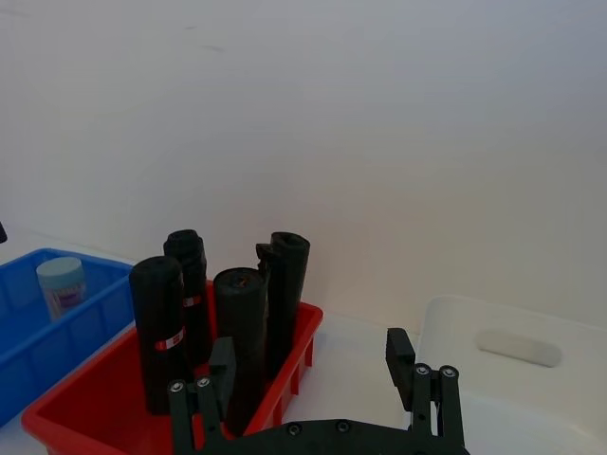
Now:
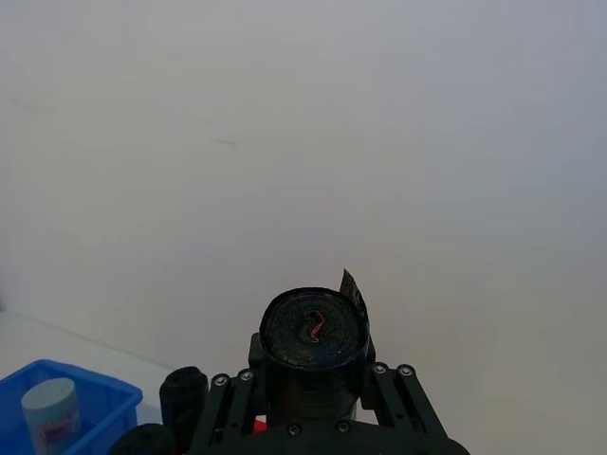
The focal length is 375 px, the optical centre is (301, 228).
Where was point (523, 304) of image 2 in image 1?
[455, 185]
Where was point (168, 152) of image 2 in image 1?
[157, 58]
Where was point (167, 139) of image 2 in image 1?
[156, 46]
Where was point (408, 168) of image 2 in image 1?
[370, 70]
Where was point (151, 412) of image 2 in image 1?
hidden
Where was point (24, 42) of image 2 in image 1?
out of view
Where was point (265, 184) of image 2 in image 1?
[247, 87]
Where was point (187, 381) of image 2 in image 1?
[185, 237]
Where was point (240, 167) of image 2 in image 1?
[225, 72]
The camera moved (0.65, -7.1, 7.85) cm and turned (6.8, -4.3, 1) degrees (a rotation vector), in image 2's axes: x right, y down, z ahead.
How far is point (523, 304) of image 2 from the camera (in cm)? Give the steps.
Match in image 1: (455, 185)
Lens distortion: small
Without the rotation = (455, 185) rotated by (-6.8, 4.3, -1) degrees = (487, 226)
Parallax in y = 226 − 304 = -78 px
Pixels from centre = 226 − 228 = -2 px
Depth = (focal length × move down − pixels from centre × move ahead) / parallax = (375 × (-7.1) − (-2) × 7.85) / (-78) = (-2662.5 − (-15.7)) / (-78) = -2646.8 / (-78) = 33.9 cm
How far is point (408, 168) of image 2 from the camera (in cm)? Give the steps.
Match in image 1: (370, 70)
Lens distortion: small
Without the rotation = (370, 70) rotated by (-6.8, 4.3, -1) degrees = (394, 117)
Parallax in y = 117 − 168 = -51 px
Pixels from centre = 117 − 228 = -111 px
Depth = (focal length × move down − pixels from centre × move ahead) / parallax = (375 × (-7.1) − (-111) × 7.85) / (-51) = (-2662.5 − (-871.35)) / (-51) = -1791.15 / (-51) = 35.1 cm
